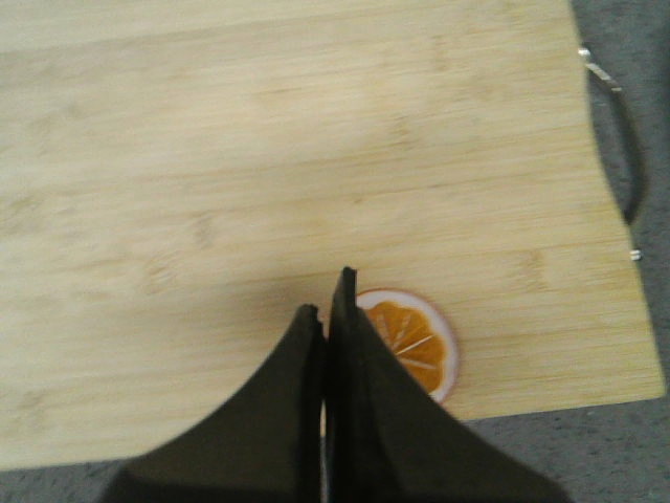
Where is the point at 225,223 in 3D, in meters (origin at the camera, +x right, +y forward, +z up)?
(-0.053, 0.247, 0.002)

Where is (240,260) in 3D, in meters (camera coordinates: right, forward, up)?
(-0.046, 0.244, -0.015)

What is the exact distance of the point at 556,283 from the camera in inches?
9.51

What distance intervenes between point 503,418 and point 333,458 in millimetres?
173

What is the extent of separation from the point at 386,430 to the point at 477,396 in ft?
0.59

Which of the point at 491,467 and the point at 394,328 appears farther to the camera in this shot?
the point at 394,328

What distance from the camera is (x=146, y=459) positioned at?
0.06 m

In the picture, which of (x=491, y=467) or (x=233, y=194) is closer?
(x=491, y=467)

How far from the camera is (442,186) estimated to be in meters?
0.25

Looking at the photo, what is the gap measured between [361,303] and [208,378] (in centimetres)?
7.8

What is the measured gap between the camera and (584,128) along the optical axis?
0.25 m

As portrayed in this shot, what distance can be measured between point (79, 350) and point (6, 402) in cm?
3.9

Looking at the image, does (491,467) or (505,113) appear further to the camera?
(505,113)

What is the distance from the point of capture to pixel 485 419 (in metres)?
0.25

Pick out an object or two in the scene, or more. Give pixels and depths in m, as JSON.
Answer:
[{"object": "flat orange slice", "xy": [415, 341], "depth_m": 0.234}]

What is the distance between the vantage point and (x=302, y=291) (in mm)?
242

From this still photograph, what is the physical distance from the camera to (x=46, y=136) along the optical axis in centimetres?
25.5

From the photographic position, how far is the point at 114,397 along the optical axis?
0.24 metres
